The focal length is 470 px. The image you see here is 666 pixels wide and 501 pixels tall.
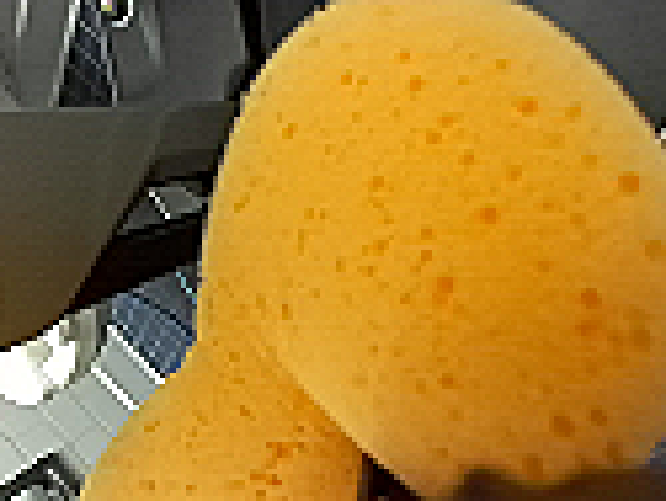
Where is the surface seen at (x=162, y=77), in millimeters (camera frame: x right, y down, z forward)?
(-210, -214, 574)

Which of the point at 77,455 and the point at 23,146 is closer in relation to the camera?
the point at 23,146

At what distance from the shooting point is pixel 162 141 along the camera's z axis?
0.651ft

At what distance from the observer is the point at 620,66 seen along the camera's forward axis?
341 millimetres

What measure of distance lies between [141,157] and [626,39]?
35.0 centimetres

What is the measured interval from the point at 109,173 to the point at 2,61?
3.093 ft

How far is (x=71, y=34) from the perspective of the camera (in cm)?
97.1

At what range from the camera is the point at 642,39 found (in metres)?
0.336

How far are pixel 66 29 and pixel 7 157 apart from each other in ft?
3.402

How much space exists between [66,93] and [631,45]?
107.8cm

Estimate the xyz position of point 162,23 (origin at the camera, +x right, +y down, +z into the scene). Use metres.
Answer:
(-0.204, -0.272, 0.558)

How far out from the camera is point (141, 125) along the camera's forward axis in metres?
0.191

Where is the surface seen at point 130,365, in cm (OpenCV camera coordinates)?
(-45.6, 25.9, 104.5)

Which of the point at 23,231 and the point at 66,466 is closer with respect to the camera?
the point at 23,231

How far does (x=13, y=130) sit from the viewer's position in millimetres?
148

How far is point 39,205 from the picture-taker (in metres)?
0.152

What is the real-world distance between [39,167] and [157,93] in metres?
0.479

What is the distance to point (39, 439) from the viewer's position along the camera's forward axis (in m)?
0.856

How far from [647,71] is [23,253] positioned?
395 mm

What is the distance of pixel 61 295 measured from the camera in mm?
156
